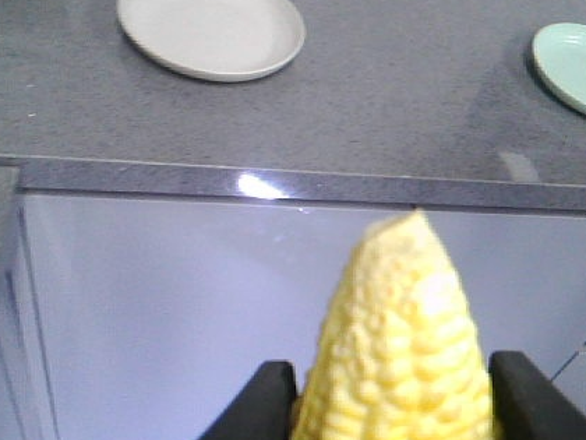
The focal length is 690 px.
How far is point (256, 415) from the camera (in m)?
0.096
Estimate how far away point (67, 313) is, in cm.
79.0
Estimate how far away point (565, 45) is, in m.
0.972
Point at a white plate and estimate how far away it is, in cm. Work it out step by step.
Pixel: (208, 21)
Edge pixels: (117, 7), (305, 38)
Size in pixels = √((305 - 117)² + (38 - 7)²) = 191 px
True size ≈ 20.3 cm
Depth = focal length × true size / size in pixels = 690 × 20.3 / 191 = 73.3 cm
